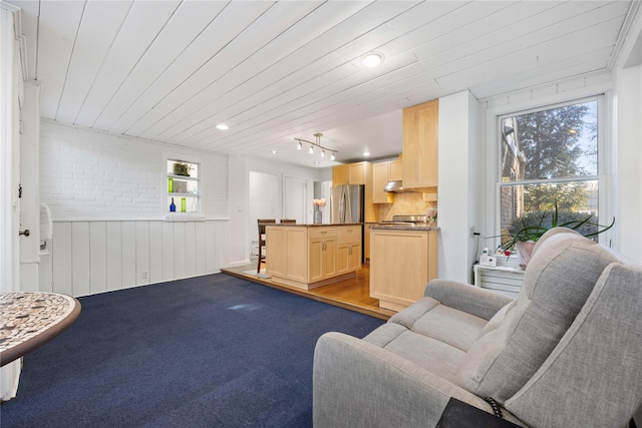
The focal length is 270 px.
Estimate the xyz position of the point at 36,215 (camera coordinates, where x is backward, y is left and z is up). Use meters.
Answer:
(-2.36, 2.50, -0.01)

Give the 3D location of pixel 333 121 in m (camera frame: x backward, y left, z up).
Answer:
(-3.57, -0.17, 1.23)

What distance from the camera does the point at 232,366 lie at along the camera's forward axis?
6.44 ft

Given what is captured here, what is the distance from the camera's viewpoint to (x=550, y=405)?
0.68 m

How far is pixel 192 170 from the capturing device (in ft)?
16.4

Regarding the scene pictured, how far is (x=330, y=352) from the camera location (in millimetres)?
1038

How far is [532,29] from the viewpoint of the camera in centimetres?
178

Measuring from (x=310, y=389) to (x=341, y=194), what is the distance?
4781 millimetres

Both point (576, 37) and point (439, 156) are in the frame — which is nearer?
point (576, 37)

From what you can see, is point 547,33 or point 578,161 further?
point 578,161

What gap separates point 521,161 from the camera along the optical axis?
278 centimetres

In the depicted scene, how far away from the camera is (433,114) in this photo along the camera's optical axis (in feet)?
9.54

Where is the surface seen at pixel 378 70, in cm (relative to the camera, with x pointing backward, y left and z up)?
(-229, -49, 122)

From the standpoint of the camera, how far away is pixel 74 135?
3.75 metres

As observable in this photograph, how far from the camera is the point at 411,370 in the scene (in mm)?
879

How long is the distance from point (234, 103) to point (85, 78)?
1.30m

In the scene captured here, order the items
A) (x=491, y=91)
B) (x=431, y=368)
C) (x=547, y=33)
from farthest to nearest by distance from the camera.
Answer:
(x=491, y=91), (x=547, y=33), (x=431, y=368)

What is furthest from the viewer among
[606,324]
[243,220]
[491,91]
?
[243,220]

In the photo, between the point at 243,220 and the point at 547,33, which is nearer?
the point at 547,33

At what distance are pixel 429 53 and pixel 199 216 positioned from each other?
442cm

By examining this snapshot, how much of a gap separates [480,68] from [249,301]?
3471 millimetres

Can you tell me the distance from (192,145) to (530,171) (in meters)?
4.92

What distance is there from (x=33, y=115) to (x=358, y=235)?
13.4ft
